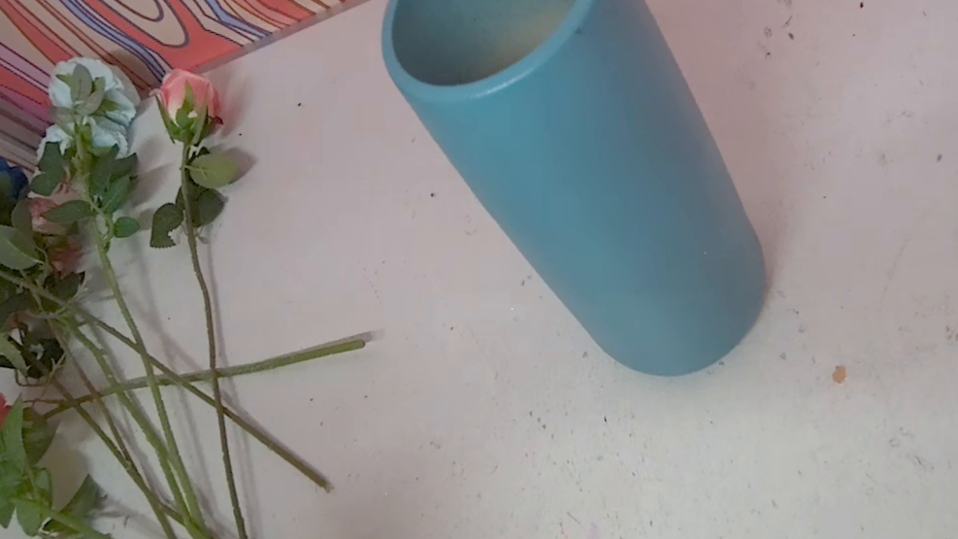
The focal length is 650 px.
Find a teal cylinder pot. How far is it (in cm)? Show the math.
Pixel: (567, 184)
Endpoints: (478, 198), (687, 83)
Size in pixels = √((687 − 478)² + (198 − 83)²) = 239 px
True size ≈ 7.6 cm
Distance = focal length × true size / size in pixels = 650 × 7.6 / 239 = 20.7 cm
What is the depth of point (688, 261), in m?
0.26
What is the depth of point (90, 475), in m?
0.50
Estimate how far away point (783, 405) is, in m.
0.32
